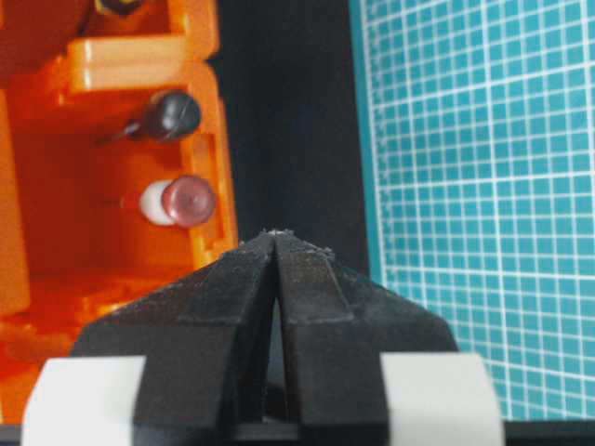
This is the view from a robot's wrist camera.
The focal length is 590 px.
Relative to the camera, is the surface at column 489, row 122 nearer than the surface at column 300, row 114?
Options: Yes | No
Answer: Yes
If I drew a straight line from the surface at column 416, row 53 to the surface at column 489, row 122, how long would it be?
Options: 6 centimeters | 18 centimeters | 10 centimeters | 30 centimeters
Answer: 6 centimeters
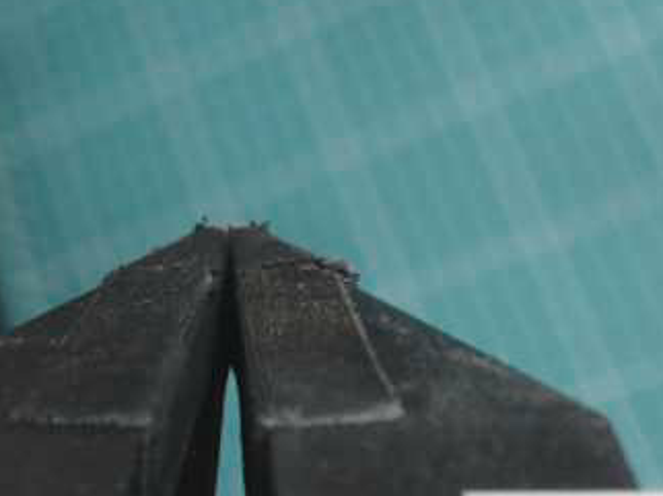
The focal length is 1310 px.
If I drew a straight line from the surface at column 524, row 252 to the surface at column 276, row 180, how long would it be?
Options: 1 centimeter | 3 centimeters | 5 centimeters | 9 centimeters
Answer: 9 centimeters
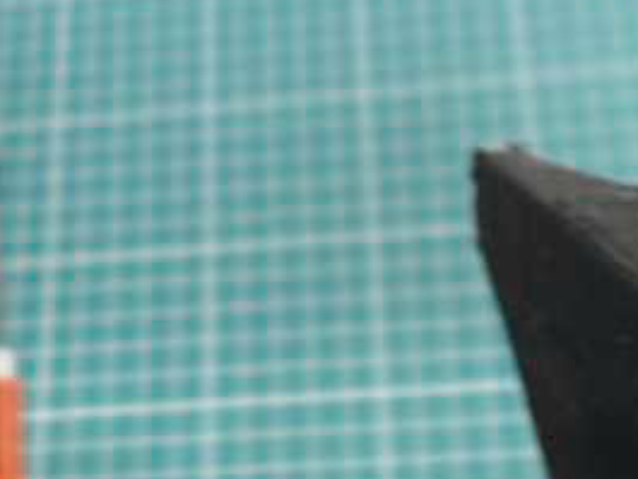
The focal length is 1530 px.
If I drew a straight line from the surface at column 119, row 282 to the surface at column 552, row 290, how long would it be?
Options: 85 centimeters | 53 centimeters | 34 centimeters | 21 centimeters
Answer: 34 centimeters
